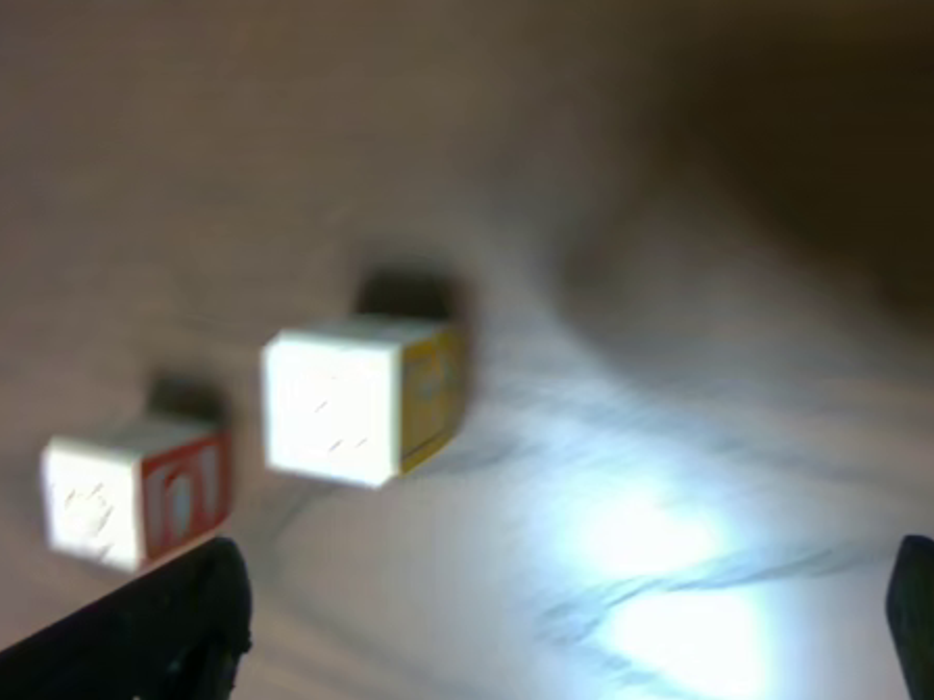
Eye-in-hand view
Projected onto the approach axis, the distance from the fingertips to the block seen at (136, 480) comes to 7 cm.
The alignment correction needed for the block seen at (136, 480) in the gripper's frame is 11 cm left and 3 cm down.
